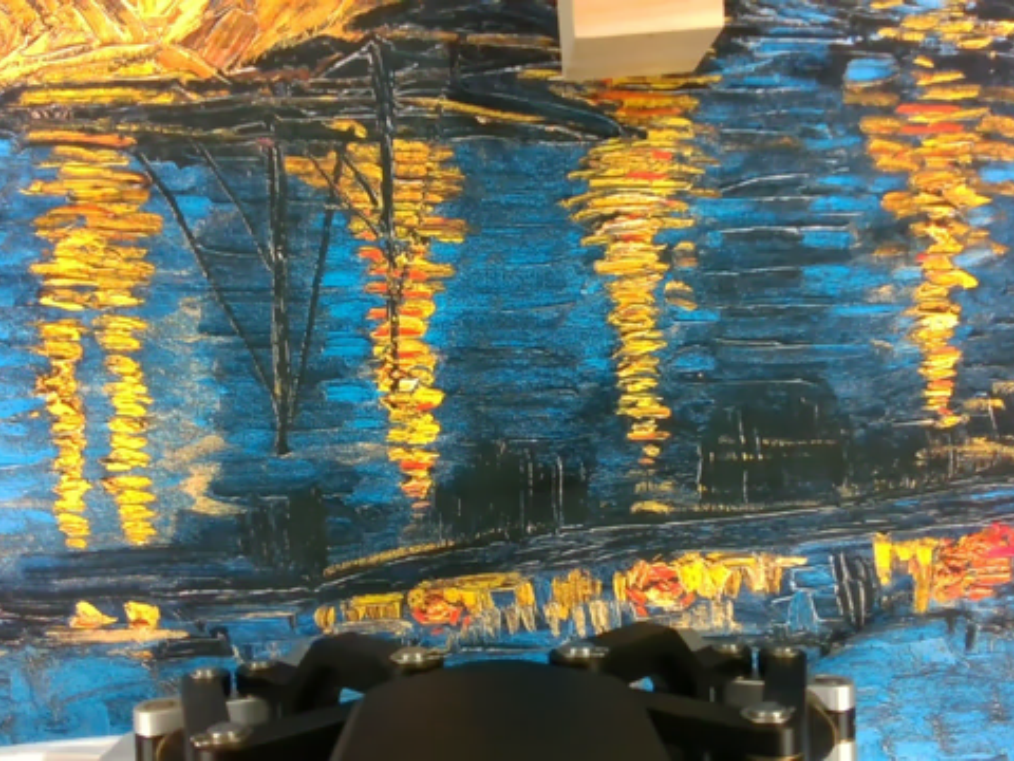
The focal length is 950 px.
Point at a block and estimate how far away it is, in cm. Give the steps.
Pixel: (628, 39)
Endpoints: (560, 40), (712, 40)
Apparent size = 712 - 560 = 152 px
Actual size ≈ 6.4 cm
Distance = focal length · actual size / apparent size = 950 · 6.4 / 152 = 40.0 cm
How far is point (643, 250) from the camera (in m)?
0.446
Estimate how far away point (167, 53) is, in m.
0.442
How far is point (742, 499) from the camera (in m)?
0.449
